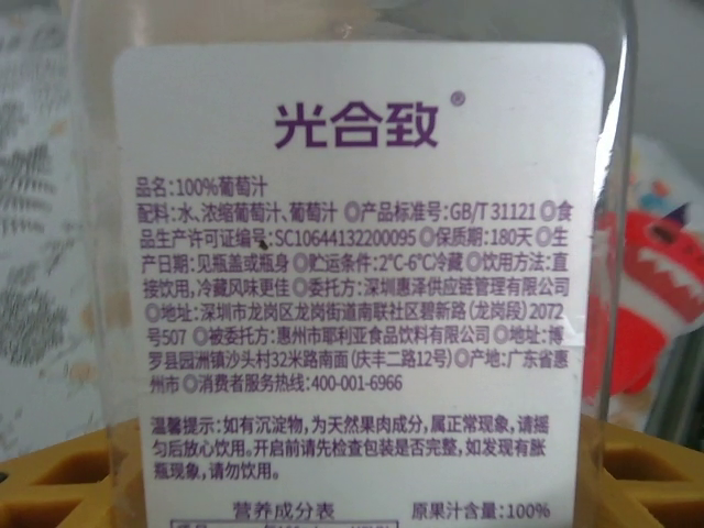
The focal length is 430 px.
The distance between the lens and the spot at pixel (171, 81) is 5.3 centimeters.
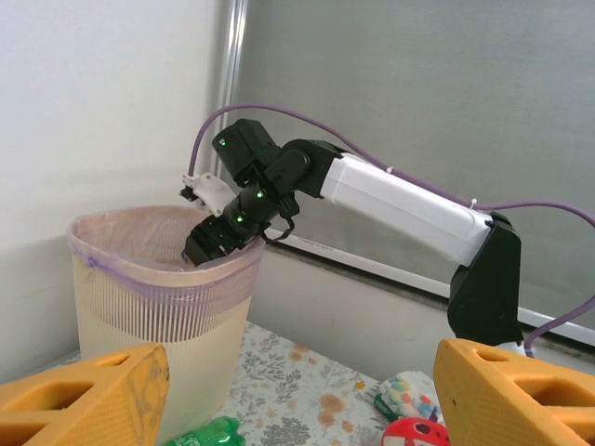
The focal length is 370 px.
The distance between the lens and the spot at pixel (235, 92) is 92.1 centimeters.
